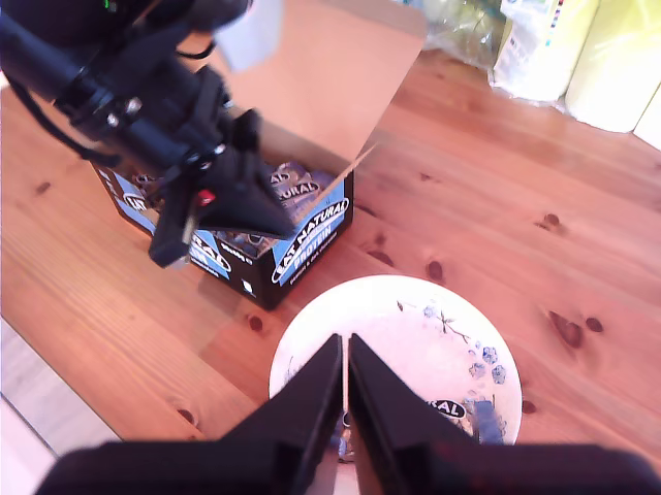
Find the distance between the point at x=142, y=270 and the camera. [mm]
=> 481 millimeters.
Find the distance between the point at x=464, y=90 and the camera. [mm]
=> 667 millimeters.
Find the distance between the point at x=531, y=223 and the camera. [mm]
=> 509 millimeters.
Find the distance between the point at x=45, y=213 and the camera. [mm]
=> 535 millimeters.
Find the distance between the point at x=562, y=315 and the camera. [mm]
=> 439 millimeters.
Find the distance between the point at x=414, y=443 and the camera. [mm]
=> 75 millimeters.
